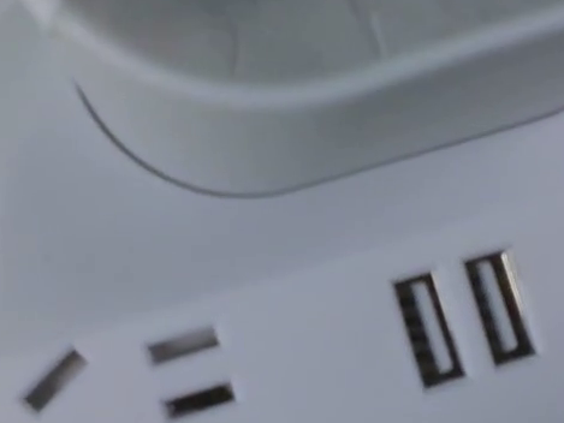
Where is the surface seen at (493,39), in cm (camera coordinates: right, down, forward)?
(1.3, -1.1, 6.8)

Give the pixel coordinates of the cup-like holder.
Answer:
(398, 34)

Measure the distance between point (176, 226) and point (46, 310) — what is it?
16mm

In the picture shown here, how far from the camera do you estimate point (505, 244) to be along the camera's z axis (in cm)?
12.0

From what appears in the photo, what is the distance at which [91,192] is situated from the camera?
0.117 meters

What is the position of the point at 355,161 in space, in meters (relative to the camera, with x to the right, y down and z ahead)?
(0.007, -0.005, 0.110)

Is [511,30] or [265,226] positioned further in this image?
[265,226]

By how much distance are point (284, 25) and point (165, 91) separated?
0.186 feet

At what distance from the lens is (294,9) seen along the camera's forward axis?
12.2 centimetres

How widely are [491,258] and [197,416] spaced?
0.120ft

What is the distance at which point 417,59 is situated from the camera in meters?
0.067

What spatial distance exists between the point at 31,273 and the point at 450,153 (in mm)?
47

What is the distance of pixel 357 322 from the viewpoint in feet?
0.388

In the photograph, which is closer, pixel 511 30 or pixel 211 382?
pixel 511 30

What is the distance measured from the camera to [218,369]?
11.7cm

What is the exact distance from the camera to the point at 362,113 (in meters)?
0.078

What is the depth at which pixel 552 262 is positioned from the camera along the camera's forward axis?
0.396 ft

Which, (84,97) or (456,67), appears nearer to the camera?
(456,67)
